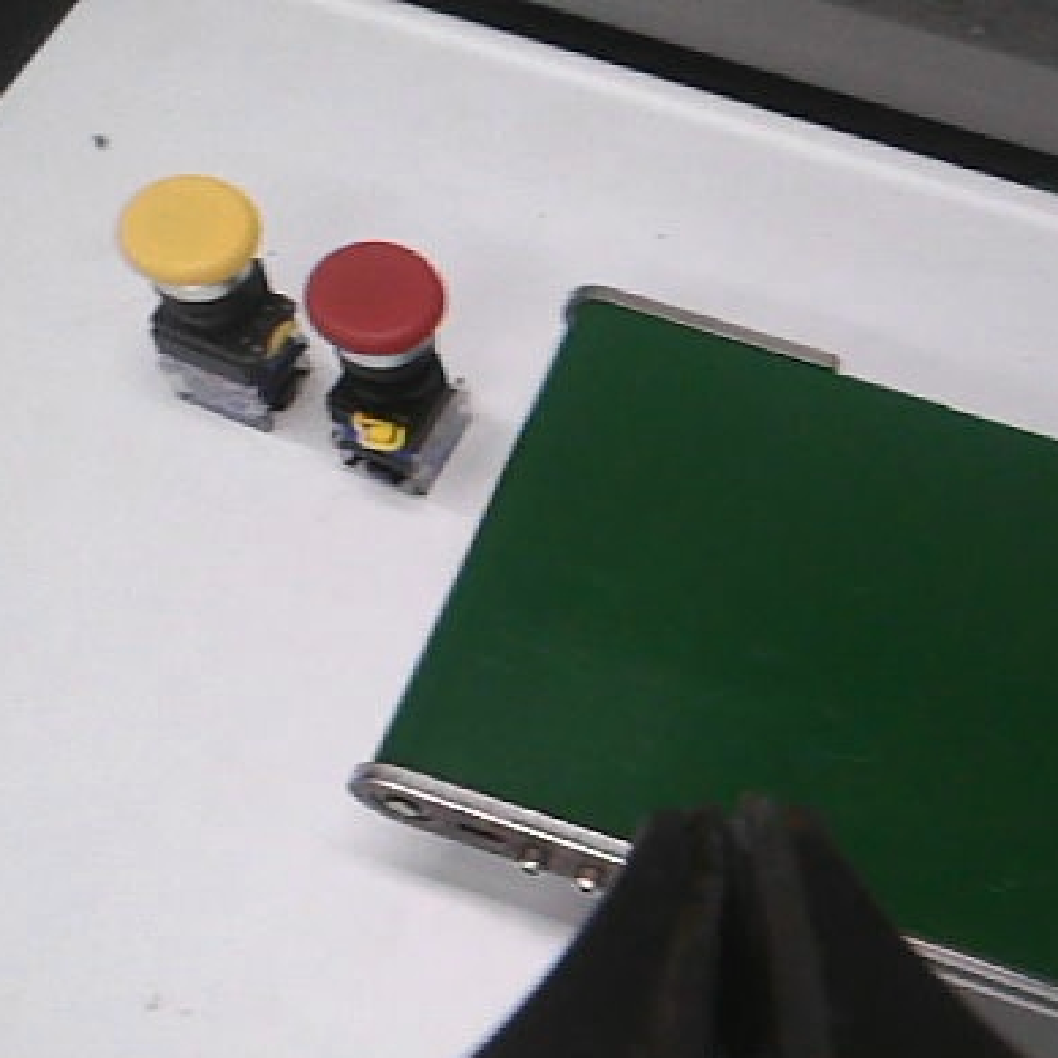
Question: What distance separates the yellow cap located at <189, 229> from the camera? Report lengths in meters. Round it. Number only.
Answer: 0.37

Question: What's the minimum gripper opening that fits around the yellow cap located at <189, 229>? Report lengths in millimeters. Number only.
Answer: 36

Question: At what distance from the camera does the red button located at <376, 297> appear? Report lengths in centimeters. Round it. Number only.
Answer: 37

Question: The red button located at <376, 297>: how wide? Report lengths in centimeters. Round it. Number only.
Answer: 4

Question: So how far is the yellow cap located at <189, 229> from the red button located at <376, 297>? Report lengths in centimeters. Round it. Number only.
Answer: 6

